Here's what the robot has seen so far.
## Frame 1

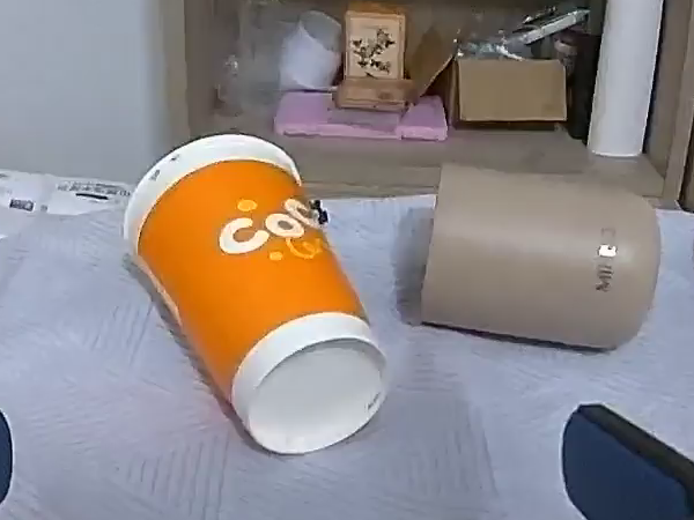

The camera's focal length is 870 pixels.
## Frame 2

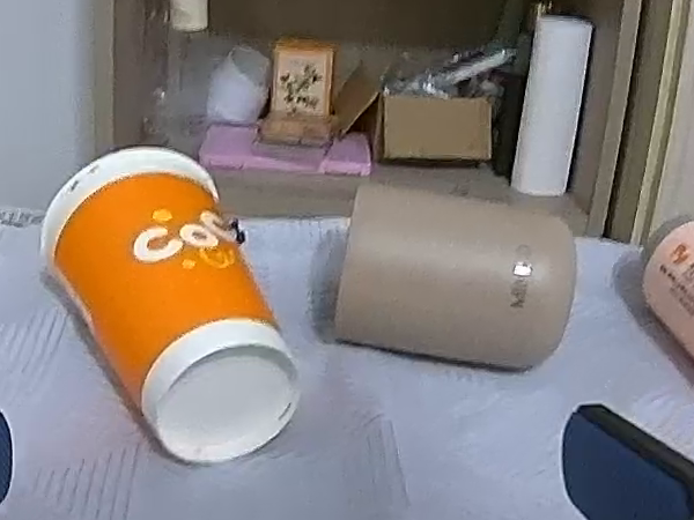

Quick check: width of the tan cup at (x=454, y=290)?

0.074 metres

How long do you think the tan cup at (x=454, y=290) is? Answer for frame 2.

0.104 metres

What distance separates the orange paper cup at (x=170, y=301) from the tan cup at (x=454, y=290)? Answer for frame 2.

0.123 metres

